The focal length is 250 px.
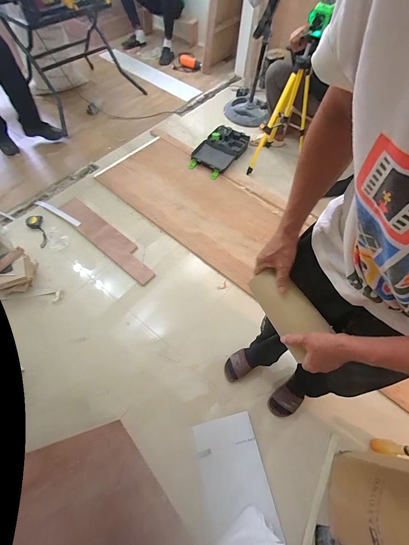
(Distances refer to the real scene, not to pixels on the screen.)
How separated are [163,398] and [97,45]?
8.424 ft

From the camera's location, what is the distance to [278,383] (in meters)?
1.088

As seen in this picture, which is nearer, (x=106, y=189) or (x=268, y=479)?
(x=268, y=479)

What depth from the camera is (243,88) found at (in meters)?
2.119

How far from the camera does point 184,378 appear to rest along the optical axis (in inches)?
42.85

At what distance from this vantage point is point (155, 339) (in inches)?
45.09

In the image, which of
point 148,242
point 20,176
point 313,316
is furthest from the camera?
point 20,176

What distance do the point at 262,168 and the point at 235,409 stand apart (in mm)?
1485

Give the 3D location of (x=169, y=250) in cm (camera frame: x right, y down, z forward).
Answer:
(-19.8, -12.2, 139.7)

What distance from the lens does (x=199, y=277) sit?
132.9 cm

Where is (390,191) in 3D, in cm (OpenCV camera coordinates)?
(15.8, -6.9, 21.1)

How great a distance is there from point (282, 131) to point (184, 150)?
2.342 feet

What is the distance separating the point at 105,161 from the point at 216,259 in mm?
1047

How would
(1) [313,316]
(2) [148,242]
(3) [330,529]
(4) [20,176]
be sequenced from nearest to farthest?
(1) [313,316] < (3) [330,529] < (2) [148,242] < (4) [20,176]

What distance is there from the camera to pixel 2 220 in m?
1.418

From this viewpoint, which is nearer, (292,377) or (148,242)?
(292,377)

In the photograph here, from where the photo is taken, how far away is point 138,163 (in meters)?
1.693

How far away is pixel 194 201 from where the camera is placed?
5.110 feet

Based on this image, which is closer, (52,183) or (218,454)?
(218,454)

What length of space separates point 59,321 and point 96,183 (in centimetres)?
91.2

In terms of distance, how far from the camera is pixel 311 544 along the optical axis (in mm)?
832

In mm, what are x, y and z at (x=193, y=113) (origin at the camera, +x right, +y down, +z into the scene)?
(-93, -1287, 2014)

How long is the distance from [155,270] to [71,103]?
1605 mm
